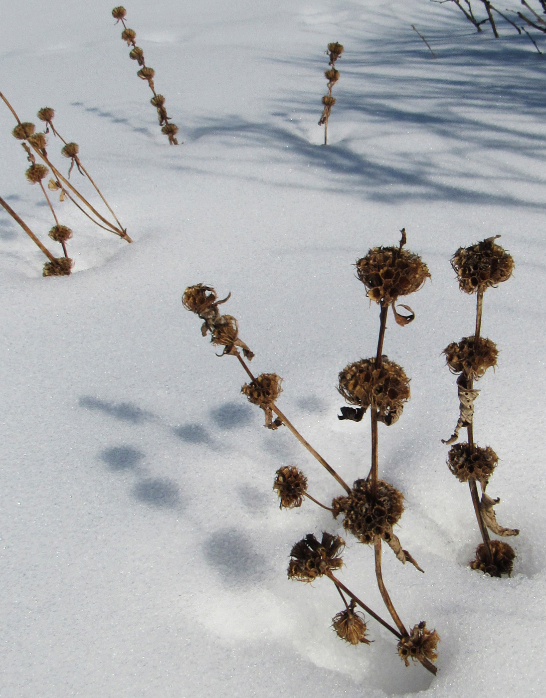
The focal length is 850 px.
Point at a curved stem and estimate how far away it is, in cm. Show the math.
Pixel: (385, 591)
Endpoints: (373, 544), (401, 634)
Span in the image = √((401 - 373)² + (634 - 544)²) = 94 px
True span ≈ 6.1 cm
Depth = focal length × true span / span in the image = 850 × 6.1 / 94 = 55.2 cm
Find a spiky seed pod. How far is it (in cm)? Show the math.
Pixel: (370, 510)
Endpoints: (334, 515), (403, 505)
Span in the image = √((403 - 334)² + (515 - 505)²) = 70 px
True span ≈ 4.4 cm
Depth = focal length × true span / span in the image = 850 × 4.4 / 70 = 53.4 cm
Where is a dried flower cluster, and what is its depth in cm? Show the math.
Pixel: (146, 75)
Endpoints: (116, 7), (176, 144)
Span in the image = √((176 - 116)² + (144 - 7)²) = 150 px
True span ≈ 24.7 cm
Depth = focal length × true span / span in the image = 850 × 24.7 / 150 = 140.0 cm
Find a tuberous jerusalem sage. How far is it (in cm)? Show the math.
Pixel: (471, 369)
Endpoints: (477, 244), (482, 570)
Span in the image = √((482 - 477)² + (570 - 244)²) = 326 px
True span ≈ 20.6 cm
Depth = focal length × true span / span in the image = 850 × 20.6 / 326 = 53.7 cm
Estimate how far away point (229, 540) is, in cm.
65.8
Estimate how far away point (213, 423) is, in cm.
76.1
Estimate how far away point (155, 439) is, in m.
0.743
